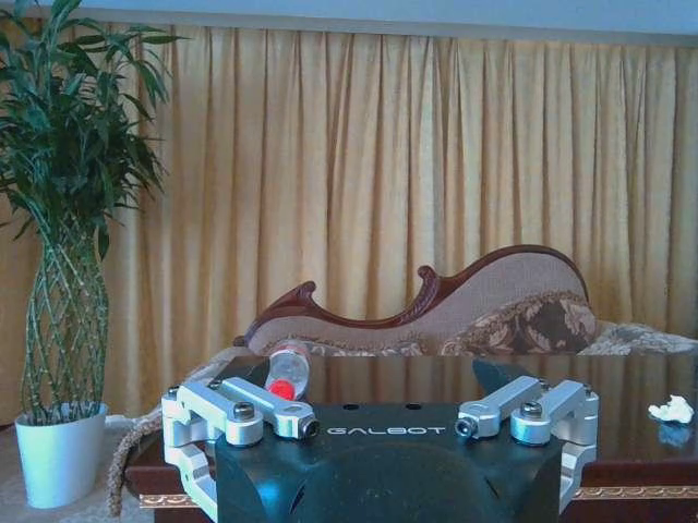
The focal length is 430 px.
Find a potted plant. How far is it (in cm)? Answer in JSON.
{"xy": [76, 158], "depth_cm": 173.6}
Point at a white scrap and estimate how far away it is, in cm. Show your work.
Position in the image: (677, 411)
Edge pixels: (669, 420), (672, 394)
Apparent span = √((672 − 669)² + (420 − 394)²) = 26 px
Actual span ≈ 3.3 cm
Distance = focal length × actual span / apparent span = 430 × 3.3 / 26 = 54.6 cm
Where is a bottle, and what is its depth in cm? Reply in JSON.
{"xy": [289, 364], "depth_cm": 61.0}
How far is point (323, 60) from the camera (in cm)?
253.8
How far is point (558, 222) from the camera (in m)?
2.656
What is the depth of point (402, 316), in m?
2.038
